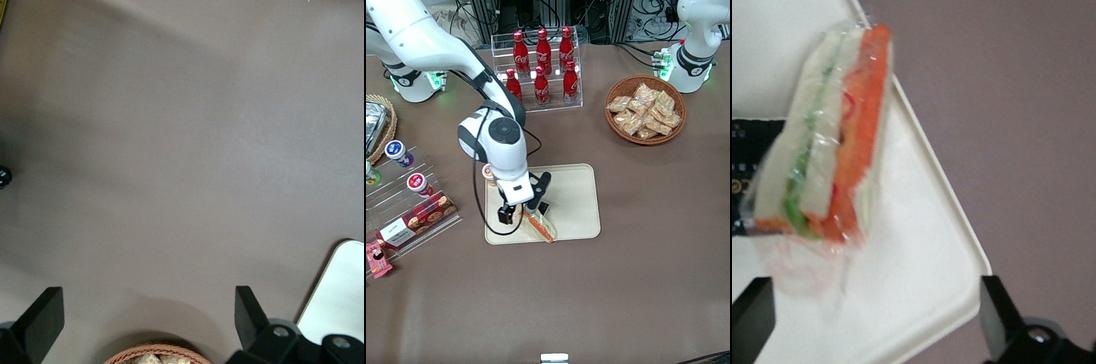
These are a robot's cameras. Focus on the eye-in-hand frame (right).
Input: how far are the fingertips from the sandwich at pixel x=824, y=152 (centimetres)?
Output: Estimated at 6.2 cm.
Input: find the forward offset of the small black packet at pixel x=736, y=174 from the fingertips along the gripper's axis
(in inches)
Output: It's 3.0 in.
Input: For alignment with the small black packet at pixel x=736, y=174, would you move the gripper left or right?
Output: Easy: left.
